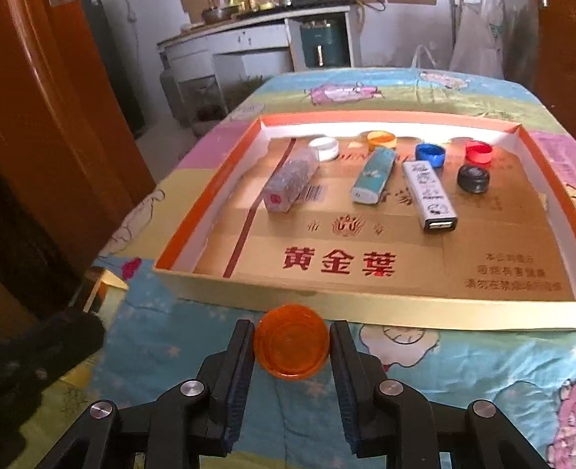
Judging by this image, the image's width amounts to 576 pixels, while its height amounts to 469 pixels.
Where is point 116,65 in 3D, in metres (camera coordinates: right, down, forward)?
(-1.491, -1.484, 2.104)

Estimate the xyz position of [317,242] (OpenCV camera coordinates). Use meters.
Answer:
(0.021, 0.006, 0.218)

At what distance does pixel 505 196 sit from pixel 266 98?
408 millimetres

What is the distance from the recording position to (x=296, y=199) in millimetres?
251

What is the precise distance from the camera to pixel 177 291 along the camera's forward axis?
0.661 feet

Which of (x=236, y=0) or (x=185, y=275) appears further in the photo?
(x=236, y=0)

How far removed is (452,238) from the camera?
19.7 centimetres

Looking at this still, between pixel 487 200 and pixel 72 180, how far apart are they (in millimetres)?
370

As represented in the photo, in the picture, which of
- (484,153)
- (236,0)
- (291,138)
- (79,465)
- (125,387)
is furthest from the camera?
(236,0)

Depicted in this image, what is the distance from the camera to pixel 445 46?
1.51 meters

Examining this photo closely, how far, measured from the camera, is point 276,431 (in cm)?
13.5

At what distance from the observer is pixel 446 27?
1.43 m

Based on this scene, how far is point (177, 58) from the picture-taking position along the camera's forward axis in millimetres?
1673

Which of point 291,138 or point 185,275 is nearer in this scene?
point 185,275

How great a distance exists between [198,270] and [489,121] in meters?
0.32

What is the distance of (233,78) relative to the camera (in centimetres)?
184.7

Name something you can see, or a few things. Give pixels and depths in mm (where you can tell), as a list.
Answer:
- clear box (292, 183)
- white box (430, 195): 211 mm
- kitchen counter (260, 26): 1402 mm
- teal box (374, 174): 240 mm
- orange cap (292, 340): 114 mm

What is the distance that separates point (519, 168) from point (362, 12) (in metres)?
1.87
